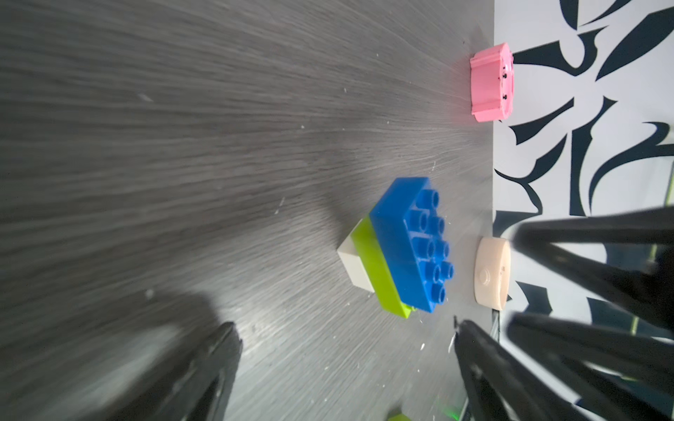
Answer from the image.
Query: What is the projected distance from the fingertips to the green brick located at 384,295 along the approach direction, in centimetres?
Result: Roughly 4.0 centimetres.
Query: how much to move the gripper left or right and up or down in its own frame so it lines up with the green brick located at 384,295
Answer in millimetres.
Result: Right: 25 millimetres, down: 23 millimetres.
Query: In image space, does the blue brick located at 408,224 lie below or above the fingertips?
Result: Above.
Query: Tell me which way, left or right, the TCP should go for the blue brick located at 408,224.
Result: Right.
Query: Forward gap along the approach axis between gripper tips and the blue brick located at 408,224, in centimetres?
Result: Roughly 2.1 centimetres.
